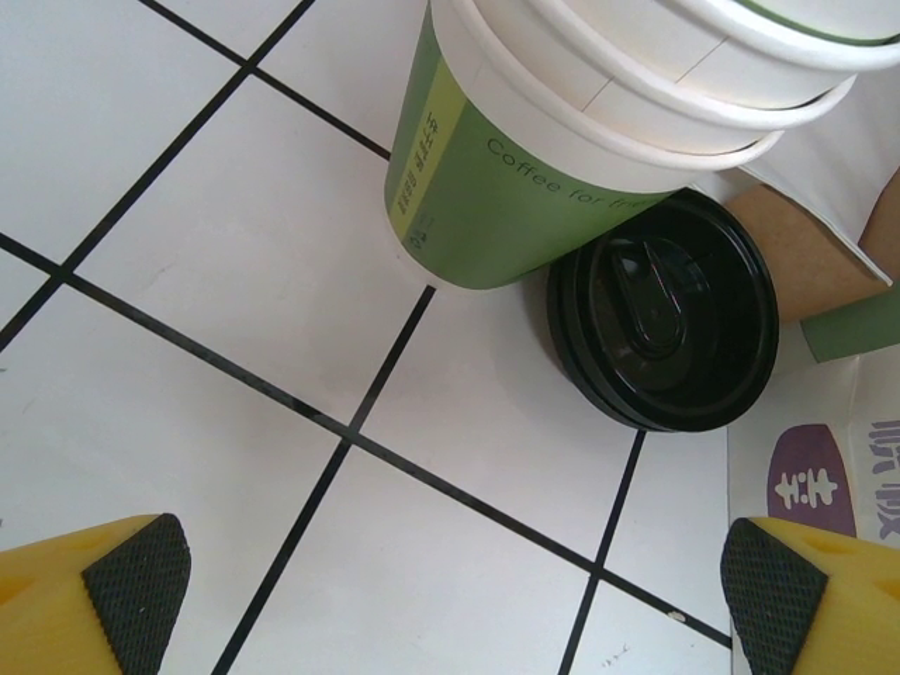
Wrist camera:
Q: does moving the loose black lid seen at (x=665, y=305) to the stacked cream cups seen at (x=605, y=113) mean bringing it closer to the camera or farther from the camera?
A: closer
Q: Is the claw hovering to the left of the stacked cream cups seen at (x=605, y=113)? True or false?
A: True
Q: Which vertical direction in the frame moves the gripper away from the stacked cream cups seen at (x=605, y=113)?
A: down
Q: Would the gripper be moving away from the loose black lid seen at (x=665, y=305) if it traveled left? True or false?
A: True
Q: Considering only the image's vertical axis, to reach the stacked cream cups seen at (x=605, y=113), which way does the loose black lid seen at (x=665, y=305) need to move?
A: up
